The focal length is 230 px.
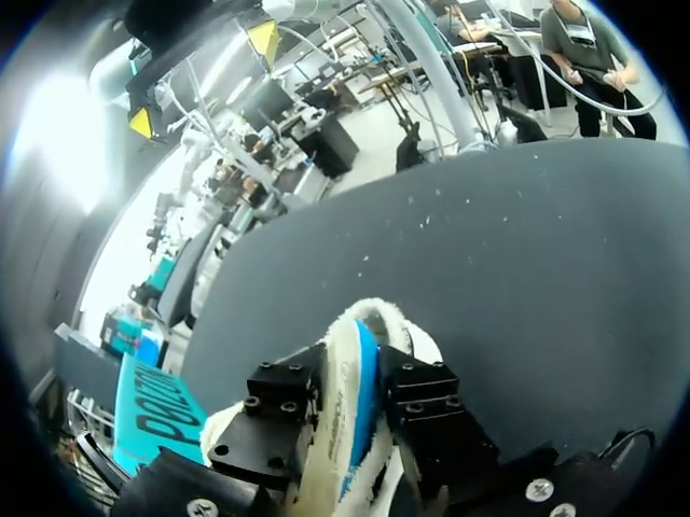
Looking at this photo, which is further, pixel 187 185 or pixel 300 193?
pixel 300 193

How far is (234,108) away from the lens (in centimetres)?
423.0

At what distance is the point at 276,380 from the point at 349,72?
450.5 cm

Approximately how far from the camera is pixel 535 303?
11.5 centimetres

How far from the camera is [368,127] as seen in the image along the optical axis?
2.619m

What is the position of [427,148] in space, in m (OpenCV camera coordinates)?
(0.397, -0.611, 1.034)

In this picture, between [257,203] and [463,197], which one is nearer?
[463,197]

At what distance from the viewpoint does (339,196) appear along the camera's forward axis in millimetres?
344

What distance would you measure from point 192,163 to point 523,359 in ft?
4.993

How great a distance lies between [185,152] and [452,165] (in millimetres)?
1410

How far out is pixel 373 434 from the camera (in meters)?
0.078

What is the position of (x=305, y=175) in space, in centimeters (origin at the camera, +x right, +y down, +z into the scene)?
(-41.5, -81.6, 192.9)

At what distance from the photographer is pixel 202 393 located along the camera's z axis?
0.945ft

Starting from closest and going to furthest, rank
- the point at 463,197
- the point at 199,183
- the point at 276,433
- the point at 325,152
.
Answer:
the point at 276,433
the point at 463,197
the point at 325,152
the point at 199,183

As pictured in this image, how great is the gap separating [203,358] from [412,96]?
10.756 ft

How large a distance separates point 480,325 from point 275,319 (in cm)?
22.9

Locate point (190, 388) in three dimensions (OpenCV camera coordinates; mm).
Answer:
(-325, 249, 324)

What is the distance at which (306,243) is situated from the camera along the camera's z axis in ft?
1.048

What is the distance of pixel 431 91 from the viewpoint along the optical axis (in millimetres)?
2202

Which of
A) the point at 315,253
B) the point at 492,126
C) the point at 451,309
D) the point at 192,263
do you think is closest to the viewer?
the point at 451,309

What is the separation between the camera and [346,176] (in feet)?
6.904

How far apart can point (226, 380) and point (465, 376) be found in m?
0.307

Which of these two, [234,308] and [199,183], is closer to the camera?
[234,308]
